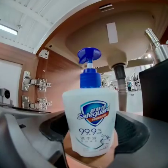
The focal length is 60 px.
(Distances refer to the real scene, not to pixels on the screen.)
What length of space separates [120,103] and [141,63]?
31.4 centimetres

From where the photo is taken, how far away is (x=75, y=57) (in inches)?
13.38

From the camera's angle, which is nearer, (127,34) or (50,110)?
(127,34)

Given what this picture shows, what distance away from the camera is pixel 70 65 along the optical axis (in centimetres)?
35.8

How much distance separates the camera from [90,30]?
13.0 cm

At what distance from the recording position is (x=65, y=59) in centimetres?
32.9

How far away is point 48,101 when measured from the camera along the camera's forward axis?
0.216 meters

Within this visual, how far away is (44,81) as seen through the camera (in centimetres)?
21.6

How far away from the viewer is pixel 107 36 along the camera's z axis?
123 millimetres

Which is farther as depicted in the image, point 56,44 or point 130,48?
point 56,44

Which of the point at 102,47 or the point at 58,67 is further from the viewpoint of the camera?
the point at 58,67

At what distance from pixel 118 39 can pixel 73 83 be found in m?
0.315

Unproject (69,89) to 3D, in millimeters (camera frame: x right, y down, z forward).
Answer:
(-81, 29, 327)

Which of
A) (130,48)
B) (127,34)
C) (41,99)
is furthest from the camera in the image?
(41,99)

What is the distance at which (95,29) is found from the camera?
0.404ft

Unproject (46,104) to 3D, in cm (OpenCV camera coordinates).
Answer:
(-14.8, 7.9, 20.2)

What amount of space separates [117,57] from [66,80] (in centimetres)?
26.6

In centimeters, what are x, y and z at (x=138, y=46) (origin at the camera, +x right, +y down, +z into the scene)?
(17.9, -12.7, 12.0)

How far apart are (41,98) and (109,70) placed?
1.306 ft

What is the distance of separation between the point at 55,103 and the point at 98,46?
27.8cm

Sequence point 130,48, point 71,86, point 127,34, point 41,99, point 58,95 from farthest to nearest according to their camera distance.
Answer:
point 71,86 → point 58,95 → point 41,99 → point 130,48 → point 127,34

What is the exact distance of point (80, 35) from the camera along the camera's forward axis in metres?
0.152

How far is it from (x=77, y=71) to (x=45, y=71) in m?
0.228
